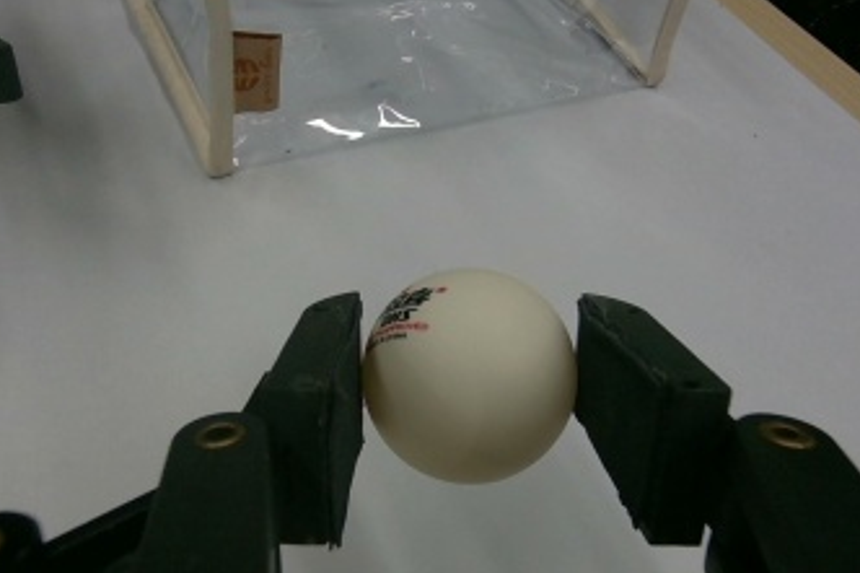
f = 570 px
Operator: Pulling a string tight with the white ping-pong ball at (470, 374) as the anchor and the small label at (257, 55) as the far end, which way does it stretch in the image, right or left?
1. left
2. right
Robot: 1. left
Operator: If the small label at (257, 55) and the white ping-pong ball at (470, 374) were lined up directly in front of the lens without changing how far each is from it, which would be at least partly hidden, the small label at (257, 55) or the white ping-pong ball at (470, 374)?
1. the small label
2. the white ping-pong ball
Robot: 1. the small label
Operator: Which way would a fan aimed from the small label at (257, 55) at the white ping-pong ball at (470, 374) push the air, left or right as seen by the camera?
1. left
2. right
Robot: 2. right
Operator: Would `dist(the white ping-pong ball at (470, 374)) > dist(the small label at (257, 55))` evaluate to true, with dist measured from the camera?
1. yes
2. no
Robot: 2. no
